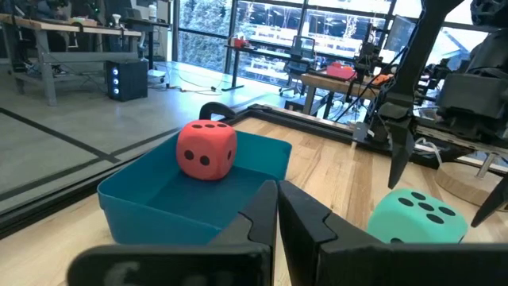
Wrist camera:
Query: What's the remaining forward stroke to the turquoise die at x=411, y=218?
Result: 14.1 centimetres.
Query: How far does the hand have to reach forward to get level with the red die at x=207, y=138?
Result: 27.5 centimetres.
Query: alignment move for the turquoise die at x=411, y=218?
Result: 16.1 centimetres to the right and 11.5 centimetres down.
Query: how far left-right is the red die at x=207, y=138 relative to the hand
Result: 8.4 centimetres to the left.
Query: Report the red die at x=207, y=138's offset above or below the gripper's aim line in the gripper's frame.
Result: 6.9 centimetres down.
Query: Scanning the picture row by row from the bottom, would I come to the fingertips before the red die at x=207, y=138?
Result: Yes.
